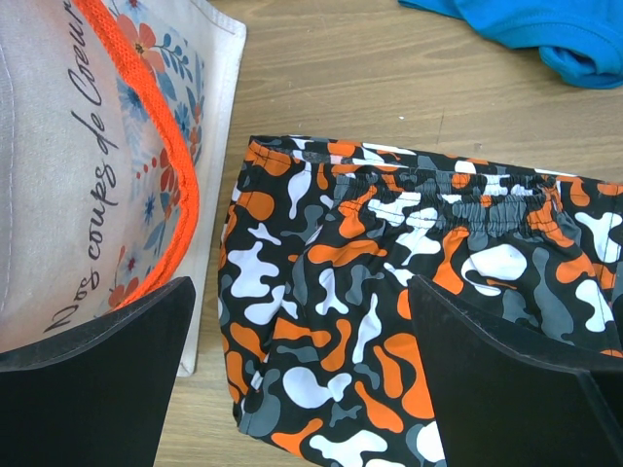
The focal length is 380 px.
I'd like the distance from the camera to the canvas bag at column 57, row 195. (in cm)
16.6 cm, roughly.
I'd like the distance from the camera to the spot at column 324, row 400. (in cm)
I'd estimate 31.3 cm.
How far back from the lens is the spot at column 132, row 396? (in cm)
The camera is 10.0 cm from the spot at column 132, row 396.
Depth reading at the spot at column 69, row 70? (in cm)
Roughly 17.4 cm from the viewpoint.
